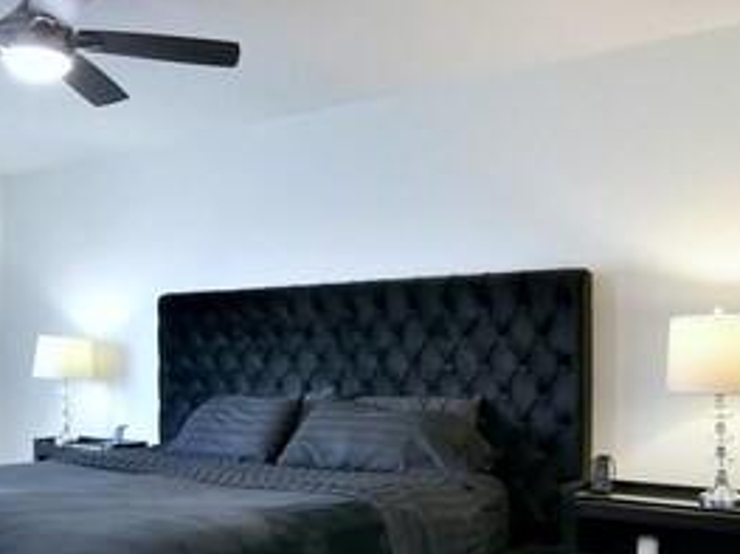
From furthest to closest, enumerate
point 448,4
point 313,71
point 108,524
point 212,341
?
point 212,341
point 313,71
point 448,4
point 108,524

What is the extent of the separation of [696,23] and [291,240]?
2263 millimetres

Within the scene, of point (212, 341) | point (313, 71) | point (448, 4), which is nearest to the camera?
point (448, 4)

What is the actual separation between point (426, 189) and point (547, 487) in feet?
5.17

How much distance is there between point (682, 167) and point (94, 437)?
12.8 ft

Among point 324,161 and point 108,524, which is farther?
point 324,161

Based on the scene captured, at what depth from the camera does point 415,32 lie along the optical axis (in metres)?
3.64

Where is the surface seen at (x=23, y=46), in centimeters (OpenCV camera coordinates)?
(-109, -71, 274)

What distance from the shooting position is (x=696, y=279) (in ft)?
11.8

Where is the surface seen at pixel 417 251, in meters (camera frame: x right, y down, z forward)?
(0.23, -0.11, 4.36)

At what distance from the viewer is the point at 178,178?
17.5 ft

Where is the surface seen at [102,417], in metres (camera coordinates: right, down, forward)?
(-1.79, 0.95, 5.57)

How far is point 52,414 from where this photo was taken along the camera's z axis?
581 centimetres

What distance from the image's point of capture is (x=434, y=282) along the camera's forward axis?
417cm

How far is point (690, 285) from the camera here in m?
3.60

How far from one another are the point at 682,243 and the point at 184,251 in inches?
115

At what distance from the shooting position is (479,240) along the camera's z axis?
4177 mm

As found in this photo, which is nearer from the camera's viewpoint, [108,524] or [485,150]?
[108,524]

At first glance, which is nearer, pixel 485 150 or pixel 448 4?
pixel 448 4

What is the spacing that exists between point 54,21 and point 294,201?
2180 mm

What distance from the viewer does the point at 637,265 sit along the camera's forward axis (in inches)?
147

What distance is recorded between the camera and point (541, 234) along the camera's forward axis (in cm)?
400

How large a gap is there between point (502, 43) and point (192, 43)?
1.52 meters
